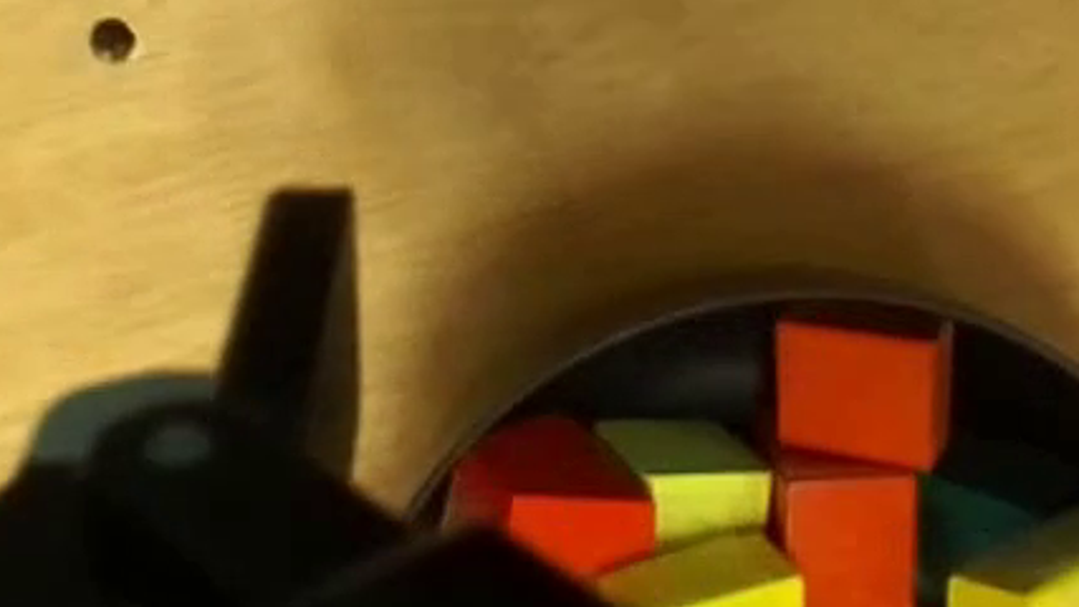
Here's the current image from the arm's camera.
> Viewed upside down, would the red block near column 549, row 484 look lower in the photo than the orange-red block near column 865, row 370?
no
> If the red block near column 549, row 484 is dragged toward the orange-red block near column 865, row 370, which side of the red block near column 549, row 484 trails, right or left?
left
> Which way, rightward or leftward in the camera's view, must the red block near column 549, row 484 be slid to knock into the orange-red block near column 865, row 370?
rightward
> If a gradient fades the image to black at its top edge, which of the larger yellow block near column 696, row 466 or the orange-red block near column 865, row 370 would be dimmed more?
the orange-red block
